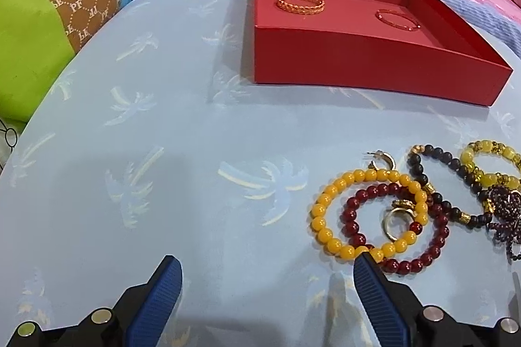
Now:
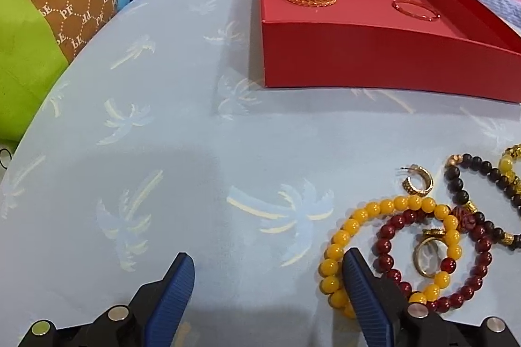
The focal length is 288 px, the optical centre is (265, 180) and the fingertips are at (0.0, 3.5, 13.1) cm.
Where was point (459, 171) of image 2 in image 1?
[420, 158]
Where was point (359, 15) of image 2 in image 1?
[344, 23]
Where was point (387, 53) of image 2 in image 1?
[362, 57]
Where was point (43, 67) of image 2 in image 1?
[52, 55]
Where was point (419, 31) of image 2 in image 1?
[397, 40]
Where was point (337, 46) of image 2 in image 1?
[319, 50]
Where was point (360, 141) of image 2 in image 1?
[334, 130]
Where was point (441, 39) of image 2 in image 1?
[416, 47]
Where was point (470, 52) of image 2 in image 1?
[442, 59]
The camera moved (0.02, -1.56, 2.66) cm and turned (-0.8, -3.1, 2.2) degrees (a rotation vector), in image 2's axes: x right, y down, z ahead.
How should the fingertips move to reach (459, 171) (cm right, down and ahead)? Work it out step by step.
Same point in image 1: (420, 158)
Lens distortion: too large to triangulate
Estimated depth ≈ 13.7 cm
Right of the camera ≈ 11.1 cm
Down from the camera ≈ -0.5 cm
From the fingertips = (right, down, depth) - fingertips = (11.1, -0.5, 13.7) - (0.0, 3.5, 13.1) = (11.1, -4.0, 0.6) cm
Between the fingers? no
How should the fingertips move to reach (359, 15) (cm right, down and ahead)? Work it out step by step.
Same point in image 1: (344, 23)
Lens distortion: too large to triangulate
Estimated depth ≈ 24.9 cm
Right of the camera ≈ 9.7 cm
Down from the camera ≈ -16.9 cm
From the fingertips = (right, down, depth) - fingertips = (9.7, -16.9, 24.9) - (0.0, 3.5, 13.1) = (9.7, -20.4, 11.8) cm
Between the fingers? no
